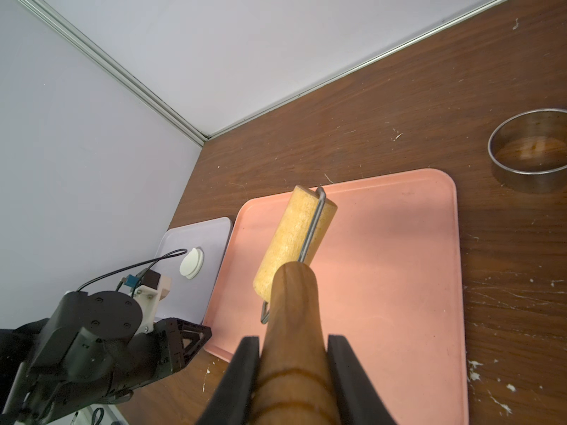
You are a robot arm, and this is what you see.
Query: Range to pixel x=177, y=242?
Result: roughly 65.6 centimetres
Query: distance from camera to pixel x=320, y=392?
Result: roughly 6.8 centimetres
Query: Please give distance of pixel x=66, y=281 from pixel x=320, y=392.
Result: roughly 76.3 centimetres
Query: Ranking pixel x=224, y=300 and pixel x=333, y=327 by distance from the camera, which comes out farther?
Result: pixel x=224, y=300
Query: Depth reading at pixel x=270, y=327?
Result: roughly 9.9 centimetres
Query: What is the distance between the camera and pixel x=66, y=281?
Result: roughly 58.5 centimetres
